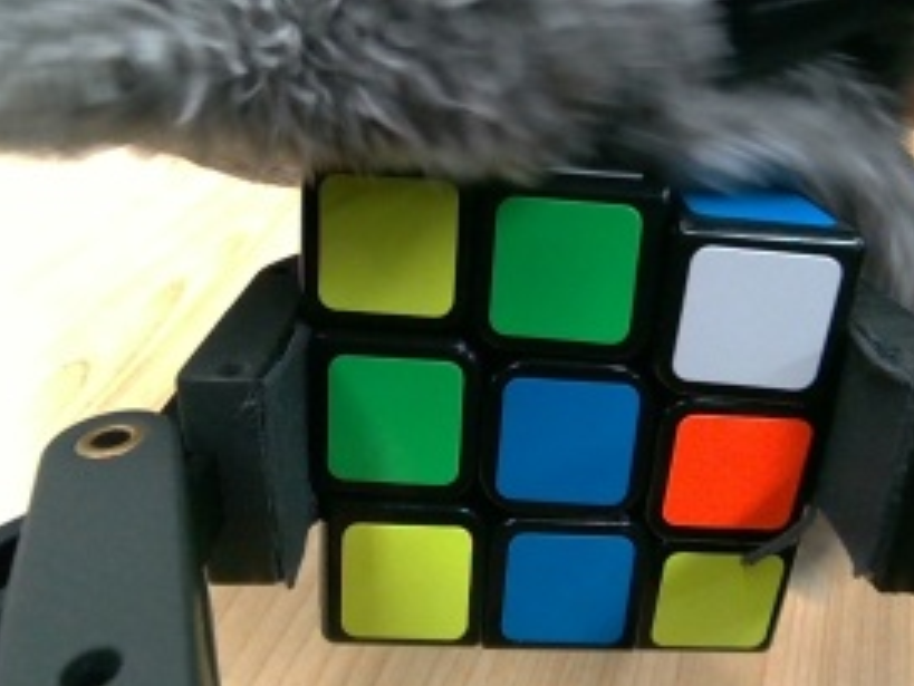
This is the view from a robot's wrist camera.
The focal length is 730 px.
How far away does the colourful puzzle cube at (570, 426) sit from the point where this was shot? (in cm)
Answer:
8.3cm
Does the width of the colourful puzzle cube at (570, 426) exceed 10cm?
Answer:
nope
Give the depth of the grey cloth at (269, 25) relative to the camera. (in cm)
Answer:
7.7cm
